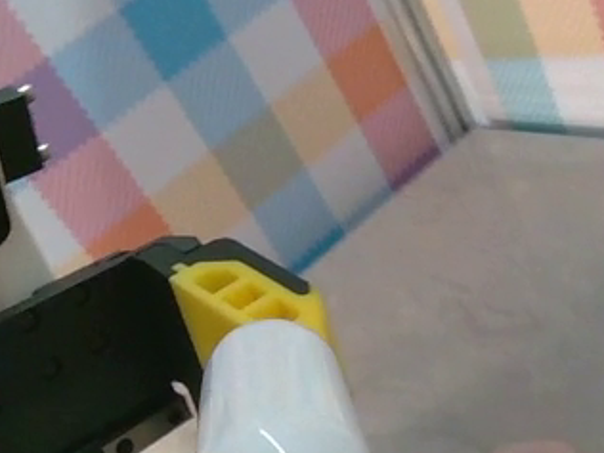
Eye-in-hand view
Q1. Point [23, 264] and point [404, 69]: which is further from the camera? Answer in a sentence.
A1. Out of point [23, 264] and point [404, 69], the one further from the camera is point [404, 69].

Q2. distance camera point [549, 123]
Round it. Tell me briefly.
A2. In camera coordinates, point [549, 123] has a depth of 0.86 m.

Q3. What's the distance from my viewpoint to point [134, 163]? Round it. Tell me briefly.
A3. By my estimate, point [134, 163] is 0.80 m from the camera.

